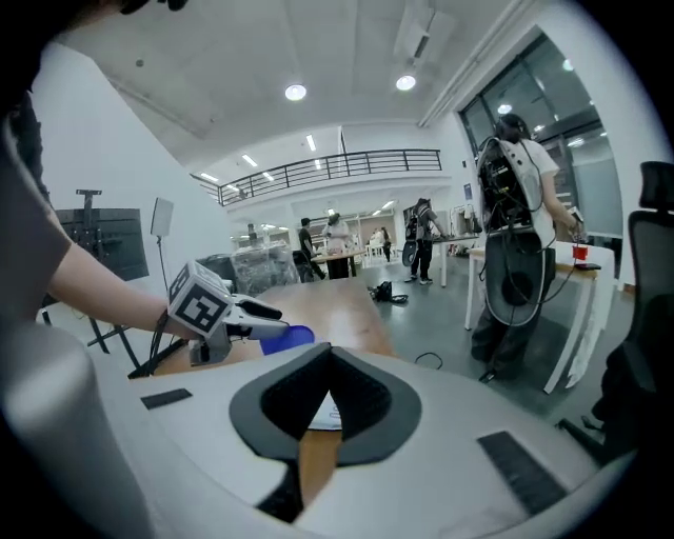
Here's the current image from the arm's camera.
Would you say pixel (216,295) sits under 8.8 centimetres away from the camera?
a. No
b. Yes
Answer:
a. No
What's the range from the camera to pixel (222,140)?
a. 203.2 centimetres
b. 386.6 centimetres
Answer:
b. 386.6 centimetres
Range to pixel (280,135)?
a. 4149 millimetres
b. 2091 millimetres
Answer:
a. 4149 millimetres
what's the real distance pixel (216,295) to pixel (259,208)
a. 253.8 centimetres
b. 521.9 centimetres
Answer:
b. 521.9 centimetres
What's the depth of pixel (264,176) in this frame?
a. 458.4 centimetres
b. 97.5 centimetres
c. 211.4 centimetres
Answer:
a. 458.4 centimetres
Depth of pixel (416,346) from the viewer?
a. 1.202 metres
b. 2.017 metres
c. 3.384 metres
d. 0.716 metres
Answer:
a. 1.202 metres
